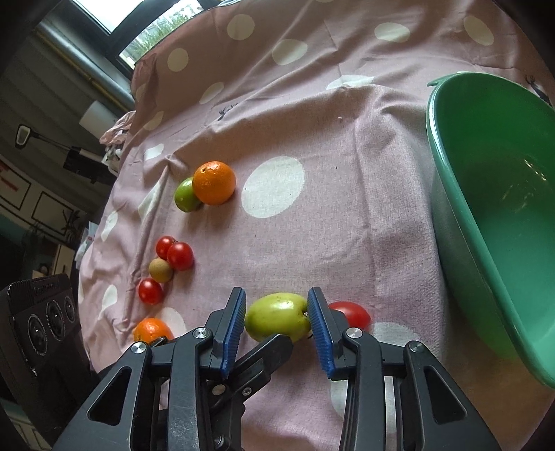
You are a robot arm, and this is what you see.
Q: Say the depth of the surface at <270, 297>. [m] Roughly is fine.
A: It's roughly 0.13 meters from the lens.
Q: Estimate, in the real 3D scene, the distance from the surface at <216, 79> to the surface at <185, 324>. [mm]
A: 494 millimeters or so.
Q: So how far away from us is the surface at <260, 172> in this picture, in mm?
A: Estimated at 218 millimeters.
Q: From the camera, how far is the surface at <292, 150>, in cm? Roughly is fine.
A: That's 21 centimeters.
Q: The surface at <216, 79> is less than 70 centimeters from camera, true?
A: Yes
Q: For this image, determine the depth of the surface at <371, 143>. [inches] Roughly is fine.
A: Estimated at 6 inches.
